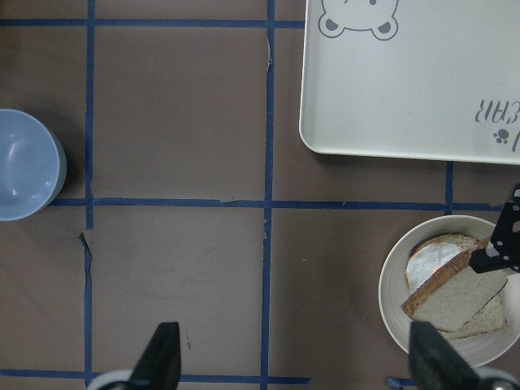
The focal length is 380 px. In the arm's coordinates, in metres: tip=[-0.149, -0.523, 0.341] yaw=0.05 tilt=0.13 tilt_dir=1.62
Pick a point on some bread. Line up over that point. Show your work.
Bread: at (456, 292)
Spot straight below the gripper: (274, 244)
Offset right in the picture ≈ 0.219 m
Offset up in the picture ≈ -0.058 m
Picture right, in the arm's axes = (cos(yaw), sin(yaw)) = (cos(0.05), sin(0.05)) = (0.999, 0.050)
Picture up, in the arm's axes = (-sin(yaw), cos(yaw)) = (-0.050, 0.999)
Move = offset right · picture right + offset up · picture up = 0.219 · (0.999, 0.050) + (-0.058) · (-0.050, 0.999) = (0.222, -0.047) m
Target = tip + move = (-0.149, -0.523) + (0.222, -0.047) = (0.073, -0.570) m
Distance to move = √(0.222² + (-0.047)²) = 0.227 m
Lined up before moving (within 0.02 m)? 0.227 ≥ 0.02, so no
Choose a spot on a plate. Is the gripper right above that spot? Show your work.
Plate: at (479, 349)
Spot straight below the gripper: (274, 244)
Offset right in the picture ≈ 0.265 m
Offset up in the picture ≈ -0.140 m
Picture right, in the arm's axes = (cos(yaw), sin(yaw)) = (cos(0.05), sin(0.05)) = (0.999, 0.050)
Picture up, in the arm's axes = (-sin(yaw), cos(yaw)) = (-0.050, 0.999)
Move = offset right · picture right + offset up · picture up = 0.265 · (0.999, 0.050) + (-0.140) · (-0.050, 0.999) = (0.272, -0.127) m
Target = tip + move = (-0.149, -0.523) + (0.272, -0.127) = (0.123, -0.650) m
Distance to move = √(0.272² + (-0.127)²) = 0.300 m
Lined up (within 0.02 m)? 0.300 ≥ 0.02, so no
